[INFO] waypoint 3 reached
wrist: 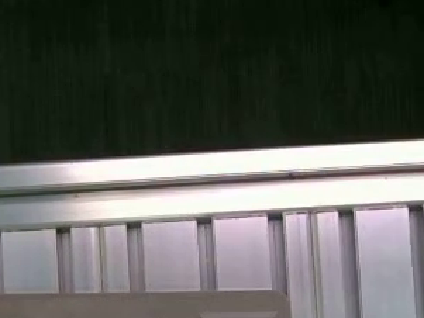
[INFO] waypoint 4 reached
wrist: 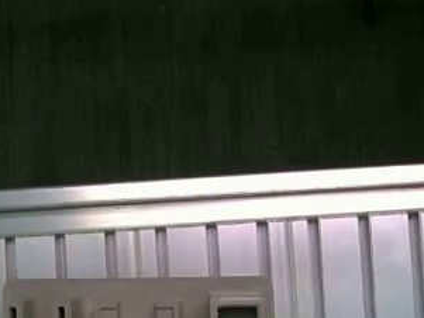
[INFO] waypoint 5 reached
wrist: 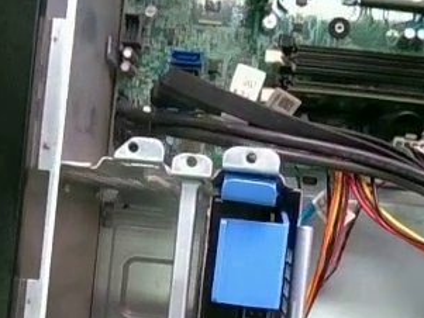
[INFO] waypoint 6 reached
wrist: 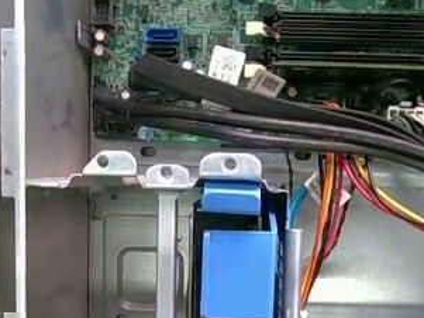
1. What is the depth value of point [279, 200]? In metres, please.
0.168 meters.
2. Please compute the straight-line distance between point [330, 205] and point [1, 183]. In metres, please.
0.141 meters.
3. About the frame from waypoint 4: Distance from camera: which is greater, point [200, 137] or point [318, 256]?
Point [200, 137].
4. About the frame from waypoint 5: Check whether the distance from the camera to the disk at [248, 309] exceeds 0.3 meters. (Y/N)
N.
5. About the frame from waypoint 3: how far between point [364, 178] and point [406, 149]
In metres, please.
0.029 meters.
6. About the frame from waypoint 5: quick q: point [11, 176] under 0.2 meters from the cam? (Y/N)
Y.
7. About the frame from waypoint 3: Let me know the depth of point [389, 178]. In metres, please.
0.315 meters.
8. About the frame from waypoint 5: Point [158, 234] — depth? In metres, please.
0.324 meters.
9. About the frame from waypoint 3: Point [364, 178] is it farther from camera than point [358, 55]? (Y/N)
N.
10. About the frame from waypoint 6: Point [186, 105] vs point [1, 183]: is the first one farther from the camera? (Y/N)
Y.
